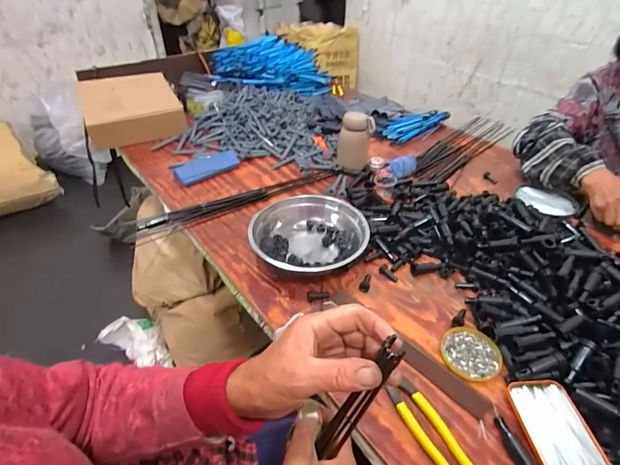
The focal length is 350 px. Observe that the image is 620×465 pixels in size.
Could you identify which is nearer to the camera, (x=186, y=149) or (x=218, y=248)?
(x=218, y=248)

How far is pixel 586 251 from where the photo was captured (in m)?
0.597

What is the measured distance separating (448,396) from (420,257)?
26.9cm

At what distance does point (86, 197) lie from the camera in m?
2.188

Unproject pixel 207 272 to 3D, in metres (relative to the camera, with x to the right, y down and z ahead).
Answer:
(-0.289, 0.113, 0.996)

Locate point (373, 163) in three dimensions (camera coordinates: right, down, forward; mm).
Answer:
(166, -181, 926)

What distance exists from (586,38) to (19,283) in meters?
2.756

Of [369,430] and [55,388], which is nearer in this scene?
[55,388]

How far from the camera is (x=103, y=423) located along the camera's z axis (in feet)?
1.115

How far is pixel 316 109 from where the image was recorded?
113.5 cm

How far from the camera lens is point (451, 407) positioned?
1.563ft

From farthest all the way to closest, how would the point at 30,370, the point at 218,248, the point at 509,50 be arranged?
the point at 509,50 > the point at 218,248 > the point at 30,370

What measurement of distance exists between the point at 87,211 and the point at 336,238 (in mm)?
1929

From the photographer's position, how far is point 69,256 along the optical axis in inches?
71.74

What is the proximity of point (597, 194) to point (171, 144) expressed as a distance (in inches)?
43.00

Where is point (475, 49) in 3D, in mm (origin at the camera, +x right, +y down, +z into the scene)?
(856, -943, 1815)

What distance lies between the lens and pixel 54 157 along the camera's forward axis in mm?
2265

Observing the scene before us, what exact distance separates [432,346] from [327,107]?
83.0 centimetres

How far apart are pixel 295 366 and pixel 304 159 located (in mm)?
752

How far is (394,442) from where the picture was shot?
440mm

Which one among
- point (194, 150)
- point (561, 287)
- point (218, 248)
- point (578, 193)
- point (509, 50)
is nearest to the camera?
point (561, 287)

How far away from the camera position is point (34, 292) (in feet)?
5.481
